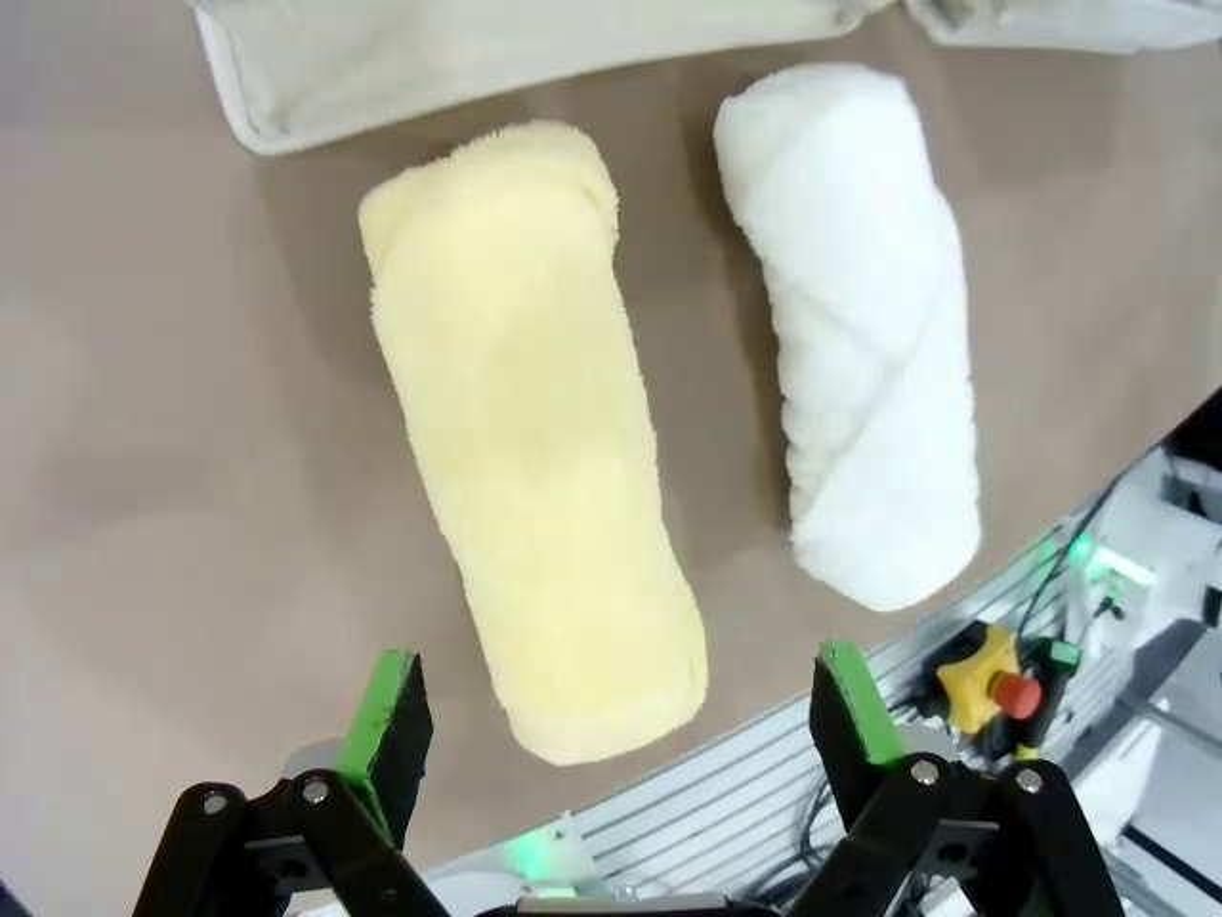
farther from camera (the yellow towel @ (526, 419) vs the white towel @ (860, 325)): The white towel.
